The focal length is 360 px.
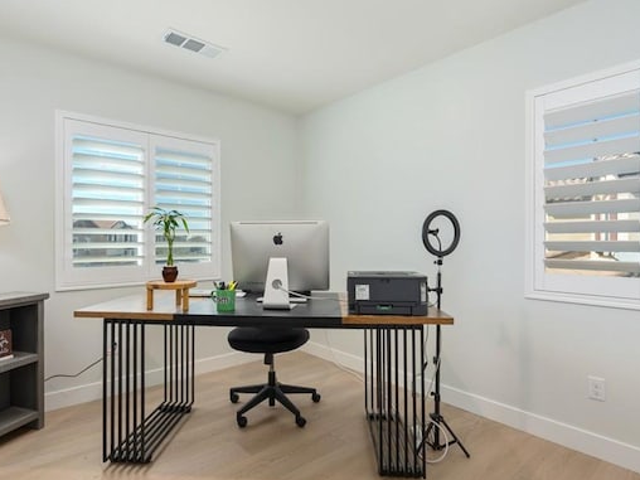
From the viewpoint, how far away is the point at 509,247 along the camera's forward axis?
2453 millimetres

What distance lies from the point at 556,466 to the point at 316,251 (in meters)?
1.73

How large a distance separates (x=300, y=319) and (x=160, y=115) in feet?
7.71

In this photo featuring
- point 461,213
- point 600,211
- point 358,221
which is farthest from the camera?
point 358,221

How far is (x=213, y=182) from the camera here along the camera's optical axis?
3.40m

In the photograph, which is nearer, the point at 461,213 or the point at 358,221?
the point at 461,213

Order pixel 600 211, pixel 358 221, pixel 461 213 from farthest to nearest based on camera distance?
pixel 358 221 > pixel 461 213 > pixel 600 211

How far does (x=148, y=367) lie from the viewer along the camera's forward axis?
294 centimetres

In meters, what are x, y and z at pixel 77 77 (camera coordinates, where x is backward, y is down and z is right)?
(-2.65, -1.23, -1.84)

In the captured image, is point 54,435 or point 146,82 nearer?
point 54,435

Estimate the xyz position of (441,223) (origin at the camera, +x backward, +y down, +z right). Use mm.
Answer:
(-2780, -122, 917)

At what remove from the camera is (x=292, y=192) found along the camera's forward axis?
410 centimetres

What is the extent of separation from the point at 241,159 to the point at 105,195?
4.38ft

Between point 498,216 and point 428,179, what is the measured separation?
61 cm

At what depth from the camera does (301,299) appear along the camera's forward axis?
2181mm

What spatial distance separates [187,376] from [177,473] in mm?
967

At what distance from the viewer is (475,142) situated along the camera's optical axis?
264 cm

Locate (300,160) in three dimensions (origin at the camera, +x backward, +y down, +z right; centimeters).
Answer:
(-412, -90, -23)

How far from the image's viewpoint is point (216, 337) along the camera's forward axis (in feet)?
11.1

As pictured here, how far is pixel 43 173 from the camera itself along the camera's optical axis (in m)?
2.49

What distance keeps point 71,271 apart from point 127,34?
1.73 m

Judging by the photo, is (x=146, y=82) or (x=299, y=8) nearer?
(x=299, y=8)

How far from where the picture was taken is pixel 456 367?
2.71 m
